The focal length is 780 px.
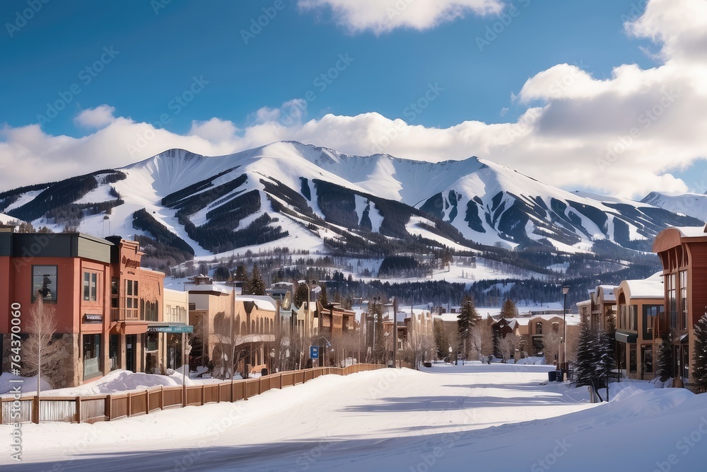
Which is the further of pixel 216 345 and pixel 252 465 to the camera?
pixel 216 345

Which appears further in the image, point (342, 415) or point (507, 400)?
point (507, 400)

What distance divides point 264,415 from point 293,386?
11.2 m

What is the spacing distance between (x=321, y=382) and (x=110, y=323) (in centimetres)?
1419

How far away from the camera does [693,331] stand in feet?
155

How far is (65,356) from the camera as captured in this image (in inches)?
1670

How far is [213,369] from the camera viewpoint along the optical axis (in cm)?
6575

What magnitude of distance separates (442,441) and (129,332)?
1212 inches

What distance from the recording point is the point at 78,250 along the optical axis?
43281 mm

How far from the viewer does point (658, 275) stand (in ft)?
261

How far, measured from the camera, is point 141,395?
2862 centimetres

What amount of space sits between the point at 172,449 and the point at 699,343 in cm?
3020

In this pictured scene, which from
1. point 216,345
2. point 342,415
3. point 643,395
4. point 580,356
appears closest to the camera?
point 643,395

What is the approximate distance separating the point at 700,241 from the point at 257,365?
43.2 metres

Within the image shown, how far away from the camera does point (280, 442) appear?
1034 inches

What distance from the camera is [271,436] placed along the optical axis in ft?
92.3

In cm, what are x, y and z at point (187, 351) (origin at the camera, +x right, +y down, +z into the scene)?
(-717, 496, 3350)

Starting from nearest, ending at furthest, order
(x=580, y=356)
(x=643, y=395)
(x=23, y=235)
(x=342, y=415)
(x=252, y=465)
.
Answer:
(x=252, y=465)
(x=643, y=395)
(x=342, y=415)
(x=23, y=235)
(x=580, y=356)

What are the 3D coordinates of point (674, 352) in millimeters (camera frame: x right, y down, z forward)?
(21621, 7849, 52375)

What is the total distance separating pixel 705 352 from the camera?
39906 mm

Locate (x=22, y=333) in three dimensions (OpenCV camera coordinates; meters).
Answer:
(-17.94, 5.30, 42.25)

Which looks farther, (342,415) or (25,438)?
(342,415)

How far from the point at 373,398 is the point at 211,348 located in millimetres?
26062
